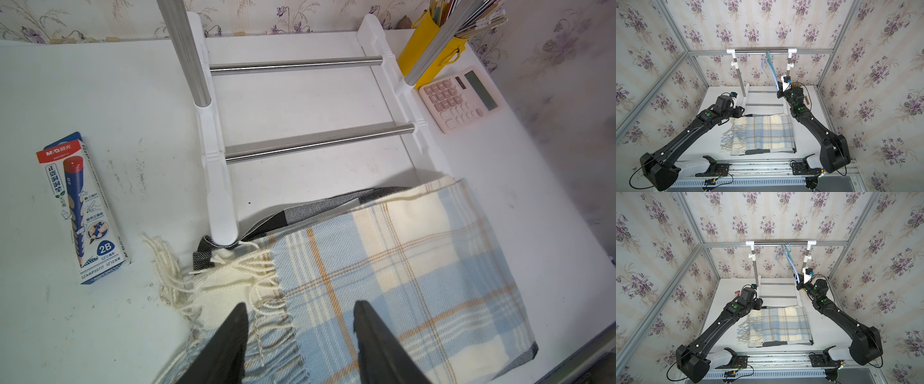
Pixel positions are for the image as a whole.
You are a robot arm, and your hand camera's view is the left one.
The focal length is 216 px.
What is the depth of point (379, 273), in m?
0.308
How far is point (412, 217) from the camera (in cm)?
33.9
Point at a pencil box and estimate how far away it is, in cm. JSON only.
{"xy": [80, 206], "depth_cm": 27.3}
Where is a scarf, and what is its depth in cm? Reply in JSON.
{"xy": [383, 265], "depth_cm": 31.3}
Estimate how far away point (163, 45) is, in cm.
39.1
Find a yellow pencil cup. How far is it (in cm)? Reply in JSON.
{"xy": [415, 46], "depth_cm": 43.0}
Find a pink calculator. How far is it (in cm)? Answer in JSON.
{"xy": [462, 99], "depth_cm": 47.3}
